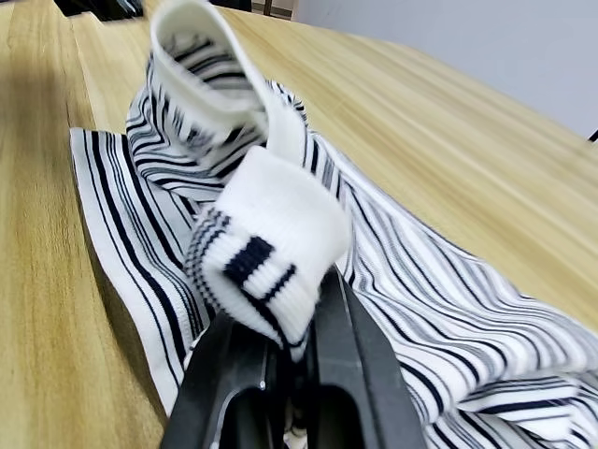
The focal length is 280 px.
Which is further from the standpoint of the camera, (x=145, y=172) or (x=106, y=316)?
(x=145, y=172)

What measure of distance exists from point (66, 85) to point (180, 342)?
0.891ft

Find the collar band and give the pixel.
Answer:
[271, 253]

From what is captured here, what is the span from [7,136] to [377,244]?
255 millimetres

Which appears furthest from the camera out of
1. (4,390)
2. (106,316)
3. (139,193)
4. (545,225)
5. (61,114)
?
(545,225)

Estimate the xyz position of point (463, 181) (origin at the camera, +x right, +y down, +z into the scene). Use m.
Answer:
(0.182, -0.065, 0.310)

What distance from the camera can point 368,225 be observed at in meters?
0.200

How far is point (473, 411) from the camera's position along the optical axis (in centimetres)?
12.2

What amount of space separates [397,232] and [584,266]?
190mm

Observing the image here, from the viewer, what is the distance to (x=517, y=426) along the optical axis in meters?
0.125

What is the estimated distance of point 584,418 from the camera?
13.0cm

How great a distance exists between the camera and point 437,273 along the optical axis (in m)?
0.178

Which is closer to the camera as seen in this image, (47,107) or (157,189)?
(157,189)

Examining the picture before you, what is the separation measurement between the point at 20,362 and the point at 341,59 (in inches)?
26.58

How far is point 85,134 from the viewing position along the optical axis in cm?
19.6

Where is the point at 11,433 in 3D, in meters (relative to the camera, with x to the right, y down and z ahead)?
(-0.091, 0.061, 0.086)

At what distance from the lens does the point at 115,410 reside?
0.325 ft

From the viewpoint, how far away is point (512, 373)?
0.132 m
